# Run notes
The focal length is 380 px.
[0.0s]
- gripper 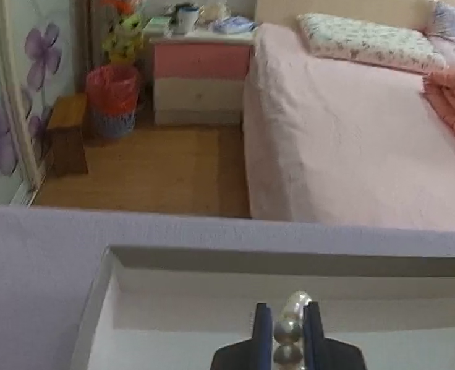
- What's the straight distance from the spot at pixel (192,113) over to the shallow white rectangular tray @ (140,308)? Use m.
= 1.695
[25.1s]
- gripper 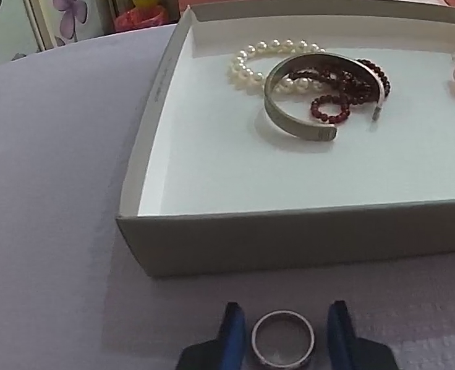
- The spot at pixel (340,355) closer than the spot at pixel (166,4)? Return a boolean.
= true
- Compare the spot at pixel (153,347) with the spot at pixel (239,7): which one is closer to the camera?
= spot at pixel (153,347)
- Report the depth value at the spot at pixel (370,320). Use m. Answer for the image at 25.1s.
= 0.119
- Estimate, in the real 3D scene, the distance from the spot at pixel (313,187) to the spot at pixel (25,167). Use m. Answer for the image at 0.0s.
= 1.134
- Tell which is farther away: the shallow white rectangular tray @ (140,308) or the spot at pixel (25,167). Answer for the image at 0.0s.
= spot at pixel (25,167)
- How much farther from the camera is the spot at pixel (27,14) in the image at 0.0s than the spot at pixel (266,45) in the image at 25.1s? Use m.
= 0.934
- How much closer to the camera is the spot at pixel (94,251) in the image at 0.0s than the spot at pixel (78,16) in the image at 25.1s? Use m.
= 1.323
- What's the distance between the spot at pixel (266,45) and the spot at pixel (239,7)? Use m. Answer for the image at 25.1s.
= 0.041
